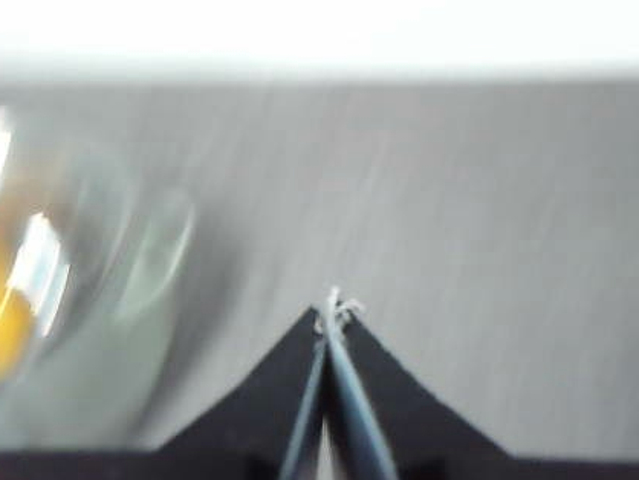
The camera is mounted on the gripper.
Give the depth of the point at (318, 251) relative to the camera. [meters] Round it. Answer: 0.63 meters
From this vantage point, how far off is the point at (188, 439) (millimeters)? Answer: 85 millimeters
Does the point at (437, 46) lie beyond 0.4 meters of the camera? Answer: Yep
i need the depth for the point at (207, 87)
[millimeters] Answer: 834 millimeters
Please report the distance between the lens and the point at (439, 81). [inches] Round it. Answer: 32 inches
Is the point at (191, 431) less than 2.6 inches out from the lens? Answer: Nope
